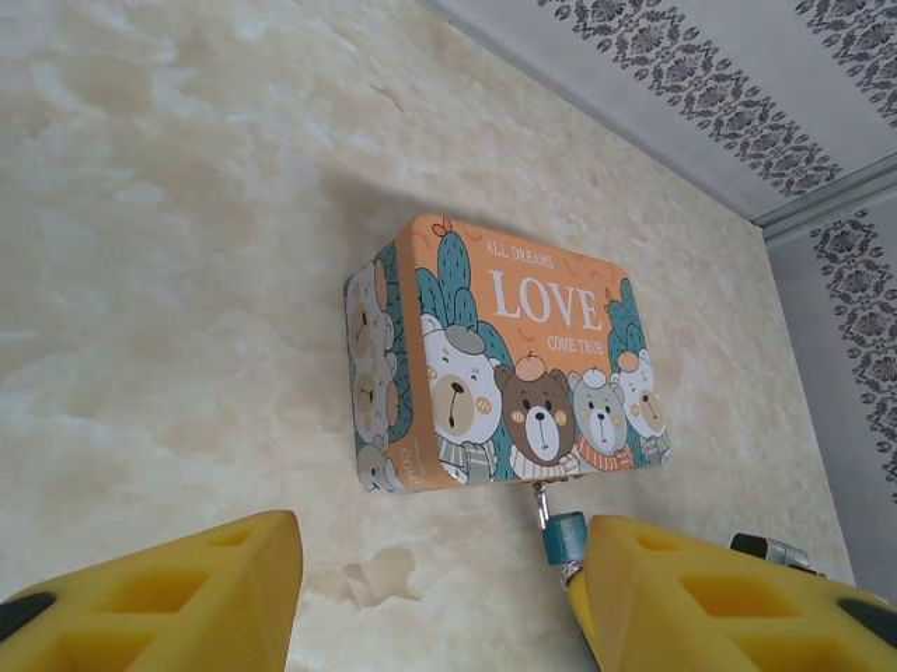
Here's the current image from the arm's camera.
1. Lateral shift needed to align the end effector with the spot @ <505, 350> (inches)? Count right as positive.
+1.2
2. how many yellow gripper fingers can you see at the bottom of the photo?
two of them
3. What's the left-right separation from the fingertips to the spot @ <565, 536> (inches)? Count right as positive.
+2.7
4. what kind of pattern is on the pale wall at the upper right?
dark ornate floral bands
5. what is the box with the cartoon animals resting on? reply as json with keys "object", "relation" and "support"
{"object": "box with cartoon animals", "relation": "on", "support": "marbled surface"}
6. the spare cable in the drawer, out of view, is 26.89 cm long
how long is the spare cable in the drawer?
the spare cable is 26.89 cm long.
